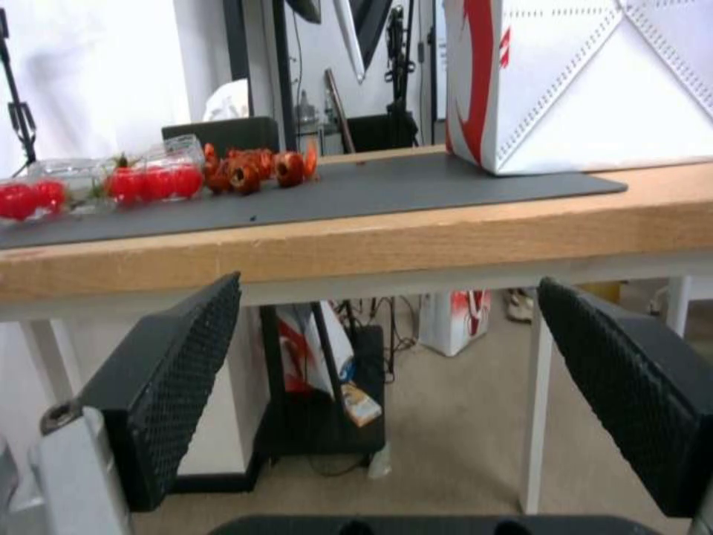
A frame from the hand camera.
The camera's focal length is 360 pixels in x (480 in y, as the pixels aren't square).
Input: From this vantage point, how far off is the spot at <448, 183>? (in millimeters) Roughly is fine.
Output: 312 mm.
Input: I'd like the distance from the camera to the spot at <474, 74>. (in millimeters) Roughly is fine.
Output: 343 mm.
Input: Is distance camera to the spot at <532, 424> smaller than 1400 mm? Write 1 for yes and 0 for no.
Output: 1
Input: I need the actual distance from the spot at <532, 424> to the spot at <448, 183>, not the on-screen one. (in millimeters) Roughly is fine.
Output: 761 mm.
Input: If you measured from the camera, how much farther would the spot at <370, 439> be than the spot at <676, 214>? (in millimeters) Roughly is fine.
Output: 938 mm.
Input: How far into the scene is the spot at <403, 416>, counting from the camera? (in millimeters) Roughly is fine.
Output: 1317 mm.
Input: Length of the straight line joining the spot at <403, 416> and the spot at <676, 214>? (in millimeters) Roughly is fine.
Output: 1204 mm.
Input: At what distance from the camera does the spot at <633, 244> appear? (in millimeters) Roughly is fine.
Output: 199 mm.
